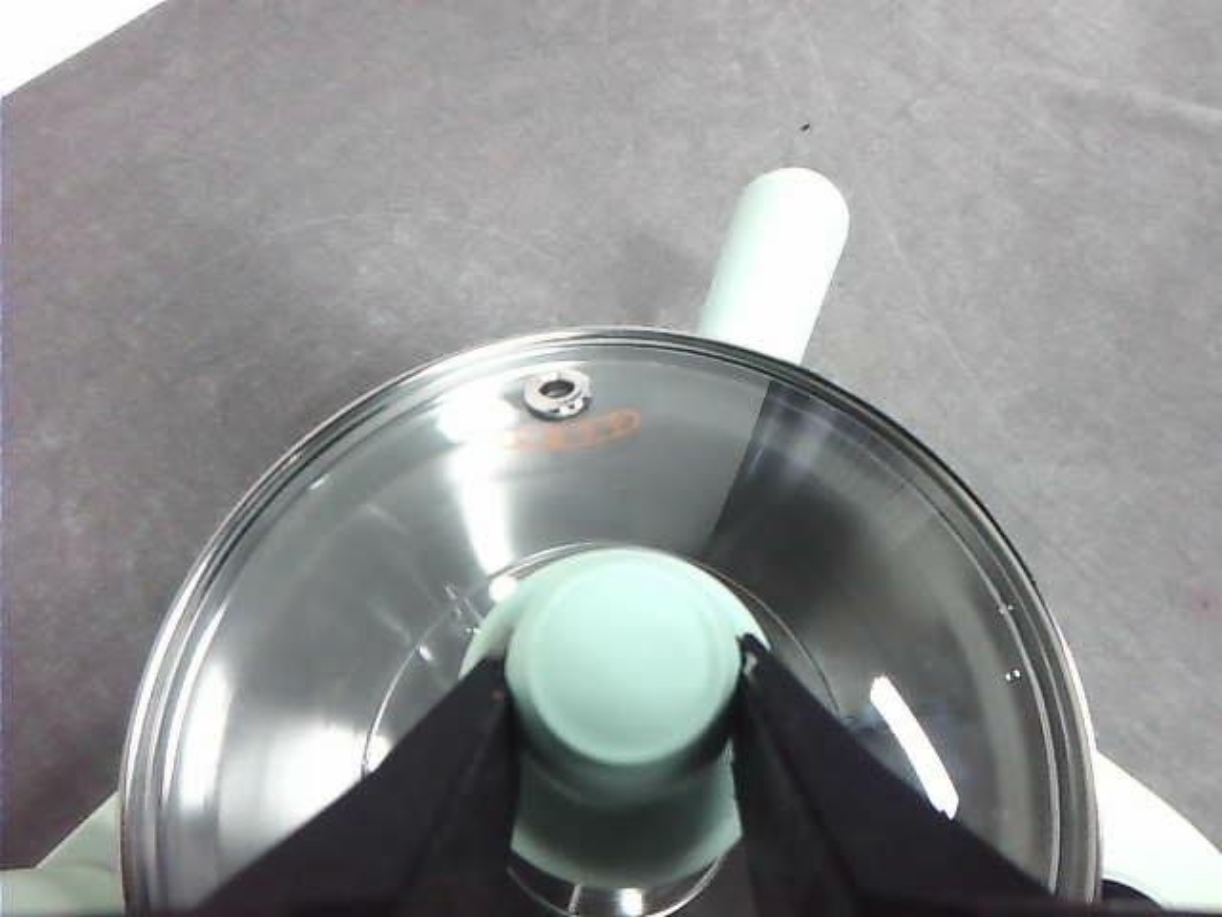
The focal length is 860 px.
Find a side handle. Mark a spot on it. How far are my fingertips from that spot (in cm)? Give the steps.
Where the fingertips would meet: pixel (632, 667), depth: about 12.3 cm
Side handle: pixel (778, 256), depth: about 22.2 cm
Ahead = object depth - fingertip depth = 22.2 - 12.3 = 9.9 cm
Right of the fingertips: about 3.8 cm
Down from the fingertips: about -8.2 cm
Distance = sqrt(ahead^2 + right^2 + down^2) = sqrt(9.9^2 + 3.8^2 + (-8.2)^2) = 13.4 cm
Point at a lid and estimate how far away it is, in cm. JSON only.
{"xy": [342, 574], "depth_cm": 16.8}
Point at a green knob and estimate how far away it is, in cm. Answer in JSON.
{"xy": [627, 671], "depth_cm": 10.6}
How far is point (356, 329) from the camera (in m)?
0.349
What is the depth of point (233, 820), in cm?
14.6
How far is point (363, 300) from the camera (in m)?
0.355
